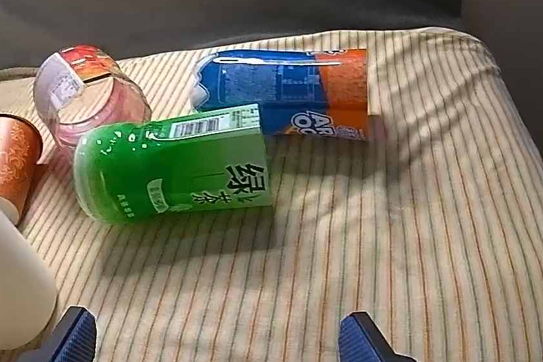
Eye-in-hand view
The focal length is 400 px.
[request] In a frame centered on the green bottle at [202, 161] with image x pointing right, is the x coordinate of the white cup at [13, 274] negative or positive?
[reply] negative
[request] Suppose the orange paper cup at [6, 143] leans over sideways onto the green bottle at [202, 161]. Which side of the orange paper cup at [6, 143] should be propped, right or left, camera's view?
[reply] right
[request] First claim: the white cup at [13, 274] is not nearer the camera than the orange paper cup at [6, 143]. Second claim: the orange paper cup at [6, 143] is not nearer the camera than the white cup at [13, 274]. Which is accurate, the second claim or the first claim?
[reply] the second claim
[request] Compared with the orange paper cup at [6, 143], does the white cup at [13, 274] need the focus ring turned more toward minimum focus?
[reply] yes
